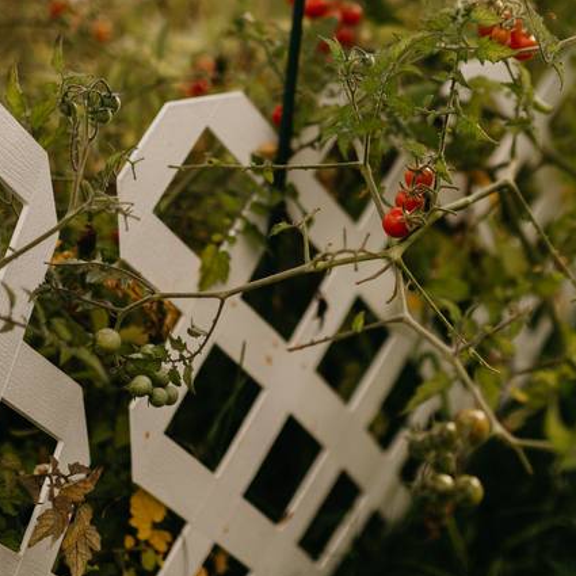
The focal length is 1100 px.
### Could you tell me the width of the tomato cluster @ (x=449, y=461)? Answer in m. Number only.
0.074

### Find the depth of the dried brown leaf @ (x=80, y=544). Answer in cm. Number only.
86.7

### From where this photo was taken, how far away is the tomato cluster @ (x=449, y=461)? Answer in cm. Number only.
102.3

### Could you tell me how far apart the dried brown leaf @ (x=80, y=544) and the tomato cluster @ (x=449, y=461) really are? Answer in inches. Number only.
13.1

